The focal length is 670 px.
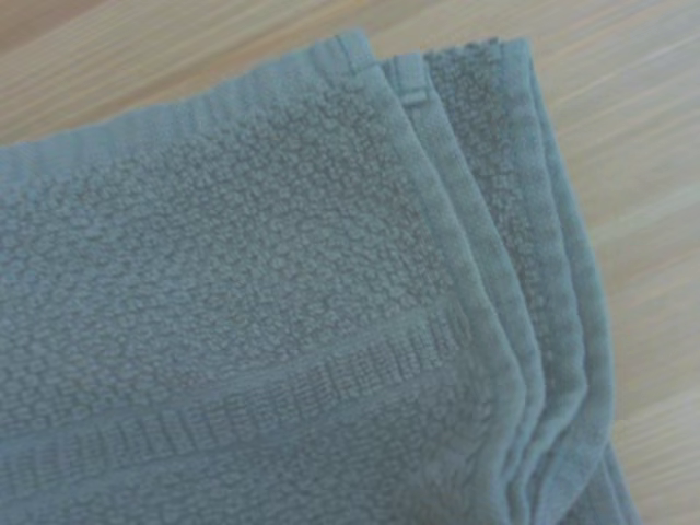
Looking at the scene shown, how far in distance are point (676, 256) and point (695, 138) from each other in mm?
36

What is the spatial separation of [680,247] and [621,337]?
3.1 cm

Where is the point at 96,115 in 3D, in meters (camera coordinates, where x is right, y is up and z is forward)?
(-0.088, 0.053, 0.237)

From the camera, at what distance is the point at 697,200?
0.198 m

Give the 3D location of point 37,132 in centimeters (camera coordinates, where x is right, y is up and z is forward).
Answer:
(-11.0, 4.7, 24.0)

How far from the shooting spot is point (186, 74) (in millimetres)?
234

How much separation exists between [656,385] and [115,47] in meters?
0.208

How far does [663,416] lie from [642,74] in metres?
0.102

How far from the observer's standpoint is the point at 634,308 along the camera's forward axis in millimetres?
195

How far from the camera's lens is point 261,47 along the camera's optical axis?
0.758ft

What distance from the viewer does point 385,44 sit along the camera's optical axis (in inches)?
8.81

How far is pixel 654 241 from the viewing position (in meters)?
0.198

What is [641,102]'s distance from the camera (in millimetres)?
206

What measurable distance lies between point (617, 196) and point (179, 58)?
151 millimetres

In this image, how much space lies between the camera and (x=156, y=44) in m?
0.238

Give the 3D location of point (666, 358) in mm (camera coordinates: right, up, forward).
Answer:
(90, -26, 192)

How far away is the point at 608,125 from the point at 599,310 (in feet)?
0.188

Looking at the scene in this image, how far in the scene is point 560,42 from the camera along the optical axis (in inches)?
8.40
